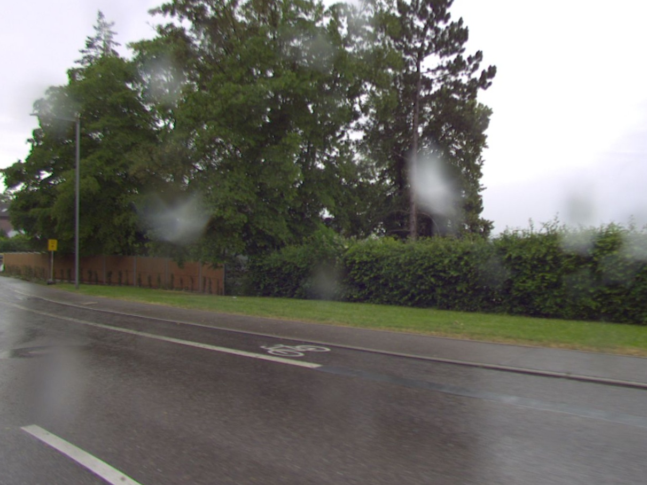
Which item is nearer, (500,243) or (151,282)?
(500,243)

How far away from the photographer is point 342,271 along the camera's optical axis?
19.0 m

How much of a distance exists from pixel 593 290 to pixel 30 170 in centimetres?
3404

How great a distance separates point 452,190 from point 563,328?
23.2 metres

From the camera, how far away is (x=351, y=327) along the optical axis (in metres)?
12.1

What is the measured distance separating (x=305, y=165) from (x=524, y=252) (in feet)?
42.8

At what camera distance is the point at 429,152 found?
34888 mm

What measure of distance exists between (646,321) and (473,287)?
4.79m

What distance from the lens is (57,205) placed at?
31240mm

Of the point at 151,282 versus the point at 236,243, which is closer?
the point at 236,243

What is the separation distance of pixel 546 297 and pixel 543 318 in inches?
22.5

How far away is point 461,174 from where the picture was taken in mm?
36114

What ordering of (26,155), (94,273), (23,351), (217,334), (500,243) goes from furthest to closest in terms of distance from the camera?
(26,155) > (94,273) > (500,243) > (217,334) > (23,351)

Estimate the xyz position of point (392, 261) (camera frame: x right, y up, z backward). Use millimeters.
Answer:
(2314, -623, -17514)

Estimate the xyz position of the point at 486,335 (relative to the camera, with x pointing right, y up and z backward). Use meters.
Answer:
(3.23, -1.78, -10.22)

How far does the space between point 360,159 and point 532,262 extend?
1921 cm

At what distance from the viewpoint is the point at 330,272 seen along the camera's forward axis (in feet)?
64.1

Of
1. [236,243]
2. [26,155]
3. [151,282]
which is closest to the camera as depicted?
[236,243]

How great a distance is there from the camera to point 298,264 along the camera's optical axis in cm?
2045

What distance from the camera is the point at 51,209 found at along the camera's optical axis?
116 ft

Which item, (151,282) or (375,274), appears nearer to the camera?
(375,274)

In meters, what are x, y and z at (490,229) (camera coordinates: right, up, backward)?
(11.29, 0.83, -35.00)

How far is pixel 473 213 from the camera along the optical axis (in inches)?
1354
